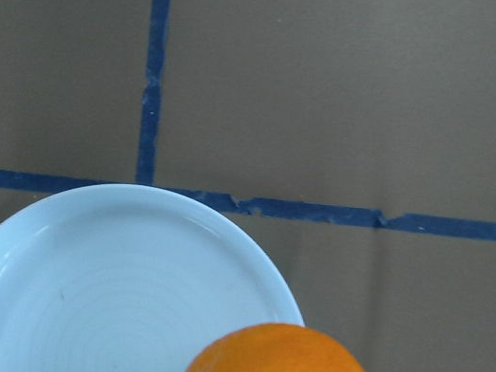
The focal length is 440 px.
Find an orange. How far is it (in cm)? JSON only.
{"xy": [264, 361], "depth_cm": 14.1}
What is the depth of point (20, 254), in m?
0.229
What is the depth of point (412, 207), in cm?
23.1
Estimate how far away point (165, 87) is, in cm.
23.9
